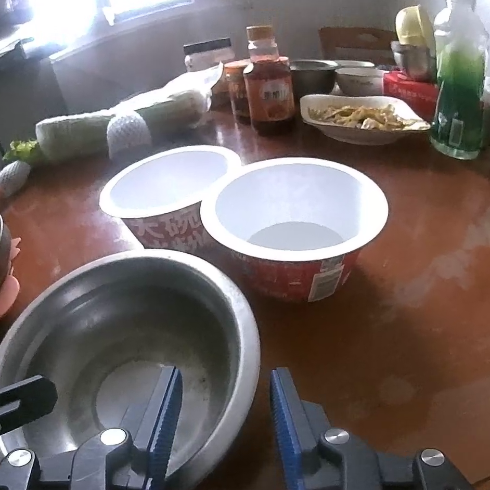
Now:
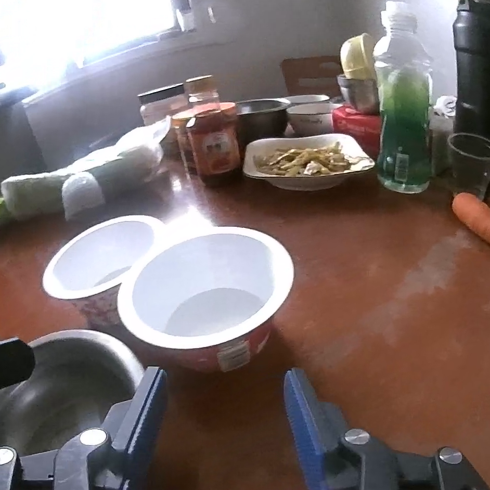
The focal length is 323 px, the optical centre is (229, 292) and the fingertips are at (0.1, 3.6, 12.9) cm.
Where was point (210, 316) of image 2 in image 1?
[297, 240]
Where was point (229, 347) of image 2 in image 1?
[327, 268]
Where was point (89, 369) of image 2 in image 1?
[157, 296]
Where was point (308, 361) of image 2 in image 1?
[391, 296]
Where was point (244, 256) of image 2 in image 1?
[327, 188]
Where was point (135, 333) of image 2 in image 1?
[225, 243]
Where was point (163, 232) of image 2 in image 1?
[236, 160]
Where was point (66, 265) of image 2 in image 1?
[125, 188]
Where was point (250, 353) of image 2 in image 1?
[338, 283]
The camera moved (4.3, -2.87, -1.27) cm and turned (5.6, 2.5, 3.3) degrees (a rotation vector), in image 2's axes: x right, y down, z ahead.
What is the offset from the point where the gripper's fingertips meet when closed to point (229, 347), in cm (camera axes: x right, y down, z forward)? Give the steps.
Same point in image 1: (327, 268)
Lens distortion: small
Corrected for the turn = (327, 268) rotated by (-5.6, -2.5, -3.3) degrees = (311, 295)
Parallax in x = 311 - 229 = 82 px
Pixels from centre = 311 - 229 = 82 px
Depth = (focal length × move right - pixels from centre × move ahead) / parallax = (323 × 4.3 - 82 × (-1.27)) / 82 = (1388.9 - (-104.14)) / 82 = 1493.04 / 82 = 18.2 cm
Right of the camera = (x - centre x) × depth / focal length = (229 - 229) × 18.2 / 323 = 0.0 cm
Down from the camera = (y - centre y) × depth / focal length = (347 - 292) × 18.2 / 323 = 3.1 cm
Offset = (right, down, depth) - fingertips = (0.0, 3.1, 18.2) - (0.1, 3.6, 12.9) = (-0.1, -0.5, 5.3) cm
Between the fingers? no
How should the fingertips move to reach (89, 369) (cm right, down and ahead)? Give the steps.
Same point in image 1: (157, 296)
Lens distortion: too large to triangulate
Depth ≈ 19.5 cm
Right of the camera ≈ -9.2 cm
Down from the camera ≈ 5.1 cm
Offset = (right, down, depth) - fingertips = (-9.2, 5.1, 19.5) - (0.1, 3.6, 12.9) = (-9.3, 1.5, 6.6) cm
Between the fingers? no
